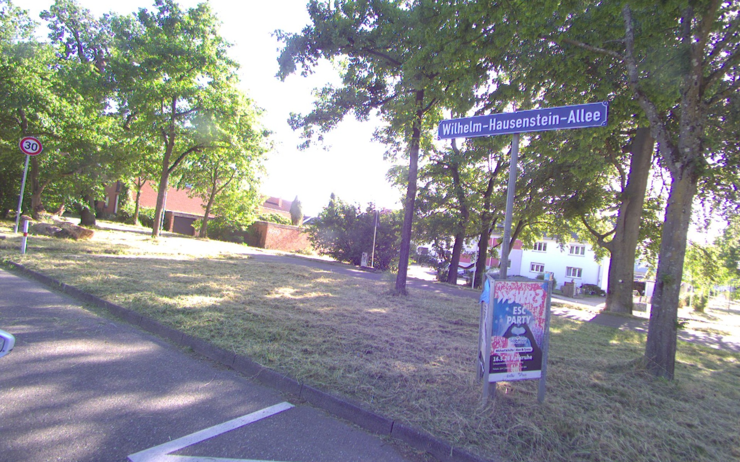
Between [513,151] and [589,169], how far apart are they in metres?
4.97

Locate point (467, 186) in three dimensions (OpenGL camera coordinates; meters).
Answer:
(6.76, 3.71, -26.72)

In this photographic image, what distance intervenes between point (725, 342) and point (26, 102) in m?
25.7

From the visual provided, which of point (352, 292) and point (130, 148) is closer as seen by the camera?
point (352, 292)

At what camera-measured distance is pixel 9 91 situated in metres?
15.5

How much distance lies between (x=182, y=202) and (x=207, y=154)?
26.9 metres

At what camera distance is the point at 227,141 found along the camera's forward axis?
1873 centimetres

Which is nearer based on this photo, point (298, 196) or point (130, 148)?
point (130, 148)

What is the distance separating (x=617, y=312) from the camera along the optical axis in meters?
13.7

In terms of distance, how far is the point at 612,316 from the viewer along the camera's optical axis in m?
13.1

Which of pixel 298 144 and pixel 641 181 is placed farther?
pixel 641 181

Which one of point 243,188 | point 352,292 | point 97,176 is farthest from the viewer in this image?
point 243,188

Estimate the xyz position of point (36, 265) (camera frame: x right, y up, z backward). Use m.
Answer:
(-7.04, -0.48, -7.97)

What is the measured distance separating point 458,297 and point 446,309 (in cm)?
371

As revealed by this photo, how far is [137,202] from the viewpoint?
34121 mm

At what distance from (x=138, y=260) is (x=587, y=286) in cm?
4430

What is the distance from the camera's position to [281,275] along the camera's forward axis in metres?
12.3

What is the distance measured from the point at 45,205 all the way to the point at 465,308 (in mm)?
23072

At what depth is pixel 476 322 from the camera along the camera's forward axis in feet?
26.0

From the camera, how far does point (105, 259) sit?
10.2 metres

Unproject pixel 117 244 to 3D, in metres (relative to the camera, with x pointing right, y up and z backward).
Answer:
(-9.76, -0.12, -14.62)

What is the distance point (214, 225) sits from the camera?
32.5 meters

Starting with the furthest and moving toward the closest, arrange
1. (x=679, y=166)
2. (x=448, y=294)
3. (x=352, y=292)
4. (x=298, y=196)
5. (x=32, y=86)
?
(x=298, y=196), (x=32, y=86), (x=448, y=294), (x=352, y=292), (x=679, y=166)
